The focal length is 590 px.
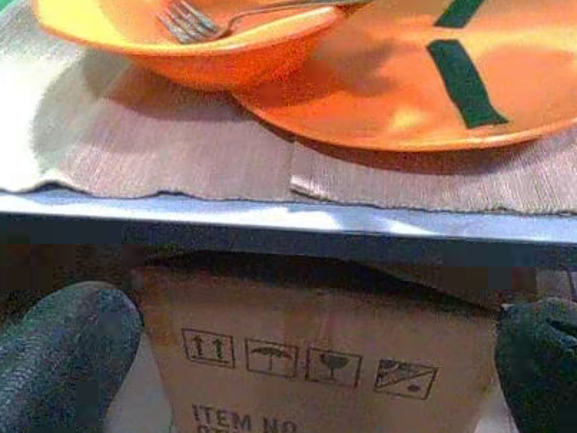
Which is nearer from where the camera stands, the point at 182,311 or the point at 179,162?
the point at 179,162

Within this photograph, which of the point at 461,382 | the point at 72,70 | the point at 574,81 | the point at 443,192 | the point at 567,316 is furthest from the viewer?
the point at 461,382

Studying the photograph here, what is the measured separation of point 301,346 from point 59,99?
0.298 m

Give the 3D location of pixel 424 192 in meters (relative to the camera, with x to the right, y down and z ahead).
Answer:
(0.058, -0.009, 0.256)

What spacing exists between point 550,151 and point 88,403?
0.254m

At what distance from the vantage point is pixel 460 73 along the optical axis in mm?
316

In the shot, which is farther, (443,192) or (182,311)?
(182,311)

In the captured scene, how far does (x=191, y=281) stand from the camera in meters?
0.488

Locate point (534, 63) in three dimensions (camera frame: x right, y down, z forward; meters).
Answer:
(0.127, -0.078, 0.315)

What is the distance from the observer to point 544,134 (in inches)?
10.22

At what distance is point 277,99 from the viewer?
29.9 cm

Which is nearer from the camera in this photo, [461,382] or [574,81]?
[574,81]

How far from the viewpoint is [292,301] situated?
1.572 ft

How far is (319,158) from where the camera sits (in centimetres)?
27.5

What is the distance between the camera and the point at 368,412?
1.859 feet

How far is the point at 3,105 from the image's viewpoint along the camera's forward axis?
0.318 m

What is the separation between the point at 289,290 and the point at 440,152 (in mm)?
227

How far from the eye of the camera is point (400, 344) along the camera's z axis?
0.491 meters

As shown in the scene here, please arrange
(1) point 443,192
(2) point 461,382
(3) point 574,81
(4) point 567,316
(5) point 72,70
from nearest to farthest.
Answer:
(4) point 567,316, (1) point 443,192, (3) point 574,81, (5) point 72,70, (2) point 461,382

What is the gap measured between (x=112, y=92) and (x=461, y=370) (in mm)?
364

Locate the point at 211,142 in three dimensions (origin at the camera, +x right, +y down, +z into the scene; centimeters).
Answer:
(-3.8, -3.5, 28.9)

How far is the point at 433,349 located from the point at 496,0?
270mm

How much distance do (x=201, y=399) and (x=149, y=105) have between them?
39.1 cm
